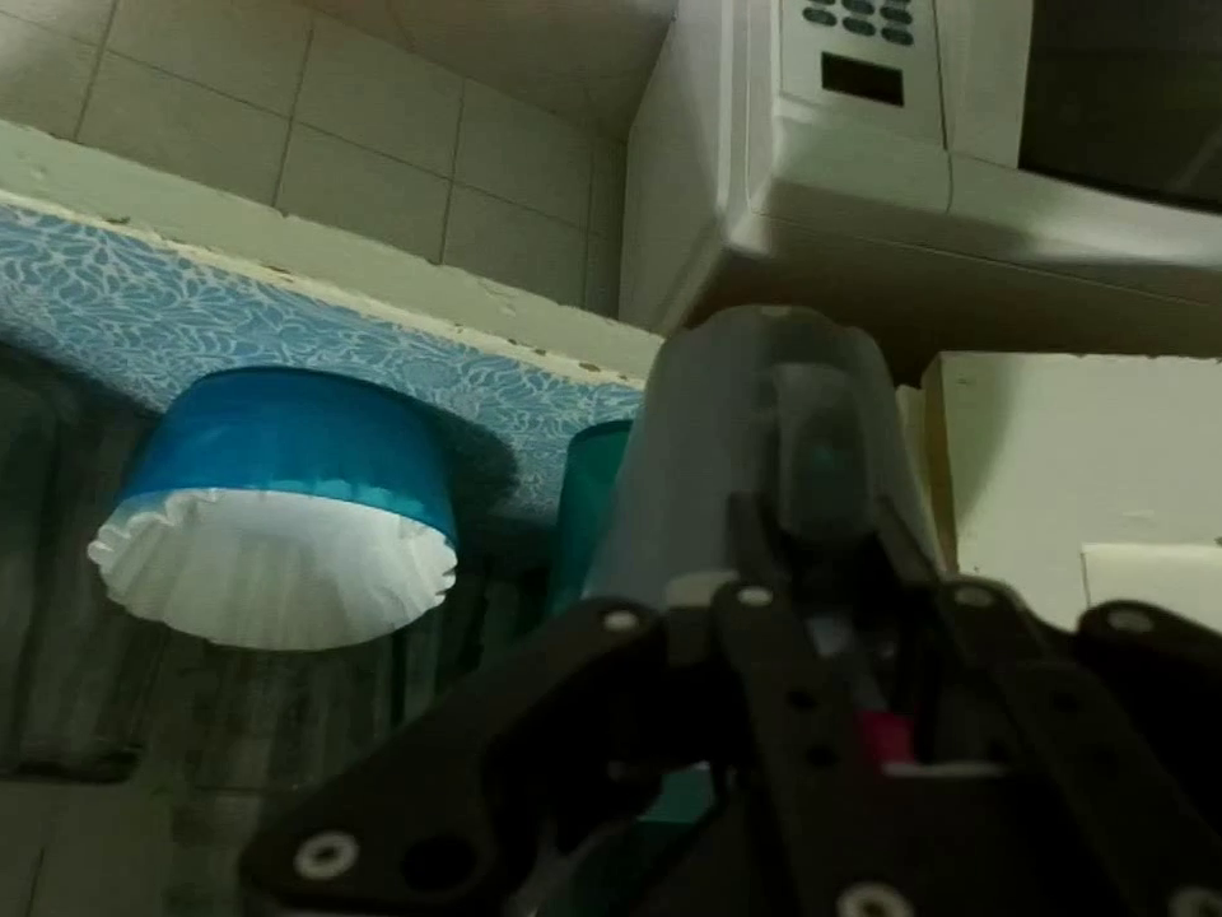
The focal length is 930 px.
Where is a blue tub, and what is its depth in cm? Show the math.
Position in the image: (292, 431)
Endpoints: (123, 488), (457, 534)
Size in the image = √((457 − 123)² + (534 − 488)²) = 337 px
Actual size ≈ 10.7 cm
Distance = focal length × actual size ÷ size in the image = 930 × 10.7 ÷ 337 = 29.5 cm
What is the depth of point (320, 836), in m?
0.085
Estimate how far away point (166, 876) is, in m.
0.441
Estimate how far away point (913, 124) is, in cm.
39.6
